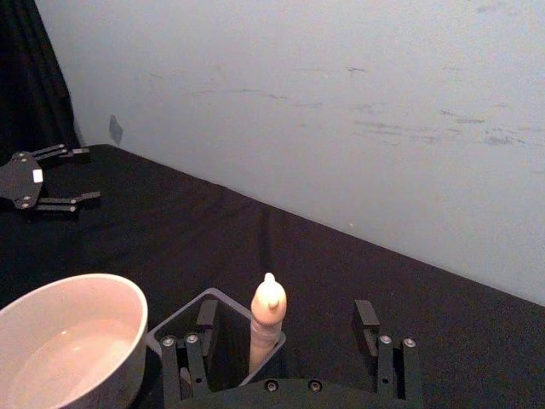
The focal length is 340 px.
What depth does the camera see the spot at column 480, row 134 at in mm? Roughly is fine. Answer: 325 millimeters
Who is nearer to the camera, the spot at column 45, row 283 or the spot at column 423, row 314? Answer: the spot at column 423, row 314
how about the spot at column 512, row 281, is it farther than 200 millimeters from the camera Answer: yes
Along the viewing direction, how far away is the spot at column 425, row 364 in mm? Roughly is fine. Answer: 300 millimeters
depth from camera for the spot at column 447, row 95
Answer in mm. Roughly is fine. Answer: 330 millimeters
the depth at the spot at column 142, row 309 in mm? Roughly is fine. Answer: 272 millimeters
Find the real distance, not the image one, between the spot at column 45, row 283 and the spot at column 512, row 281. Answer in mm. Roughly is fine. Answer: 541 millimeters
